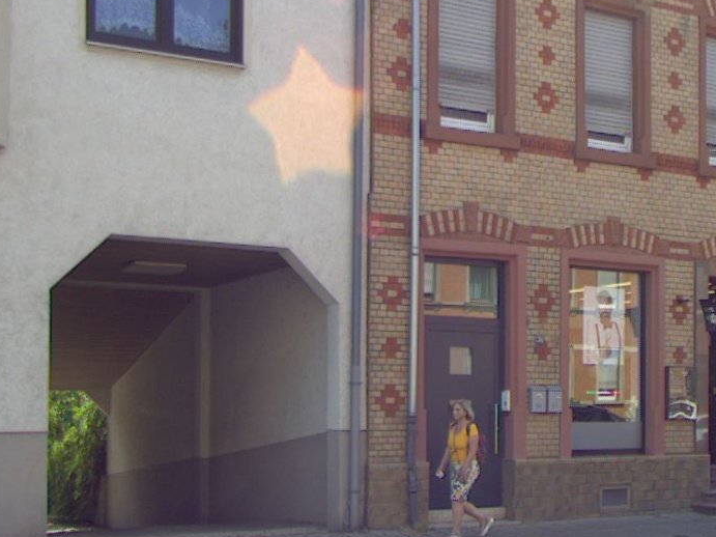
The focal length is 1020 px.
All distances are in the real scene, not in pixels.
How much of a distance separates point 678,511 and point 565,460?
6.50ft

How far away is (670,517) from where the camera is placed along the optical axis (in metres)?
13.0

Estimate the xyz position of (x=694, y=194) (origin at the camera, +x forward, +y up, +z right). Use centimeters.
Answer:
(1443, 99, 477)

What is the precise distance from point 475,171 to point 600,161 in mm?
1941

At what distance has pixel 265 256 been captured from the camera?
12.9 metres

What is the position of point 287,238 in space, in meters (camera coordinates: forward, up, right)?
(11.71, 0.31, -0.80)

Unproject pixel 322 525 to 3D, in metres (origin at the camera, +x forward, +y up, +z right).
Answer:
(11.73, -2.88, -0.41)

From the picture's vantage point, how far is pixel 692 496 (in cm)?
1386

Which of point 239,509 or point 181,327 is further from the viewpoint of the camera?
point 181,327

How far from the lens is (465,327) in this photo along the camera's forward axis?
41.7 ft

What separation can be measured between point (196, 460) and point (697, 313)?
7947 millimetres

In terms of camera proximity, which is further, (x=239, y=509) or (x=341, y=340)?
(x=239, y=509)

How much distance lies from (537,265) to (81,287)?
743 centimetres

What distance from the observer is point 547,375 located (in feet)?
42.7

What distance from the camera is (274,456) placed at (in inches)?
540

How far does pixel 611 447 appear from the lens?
13.6 meters

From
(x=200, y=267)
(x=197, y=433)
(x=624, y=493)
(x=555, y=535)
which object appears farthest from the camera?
(x=197, y=433)

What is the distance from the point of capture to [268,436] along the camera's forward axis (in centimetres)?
1383

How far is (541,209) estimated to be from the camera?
43.4ft

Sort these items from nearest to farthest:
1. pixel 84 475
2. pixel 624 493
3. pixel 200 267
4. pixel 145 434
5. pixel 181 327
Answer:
1. pixel 624 493
2. pixel 200 267
3. pixel 181 327
4. pixel 145 434
5. pixel 84 475

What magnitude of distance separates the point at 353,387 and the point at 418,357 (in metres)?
0.98

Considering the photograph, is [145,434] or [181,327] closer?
[181,327]

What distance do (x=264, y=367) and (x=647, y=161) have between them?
5.90m
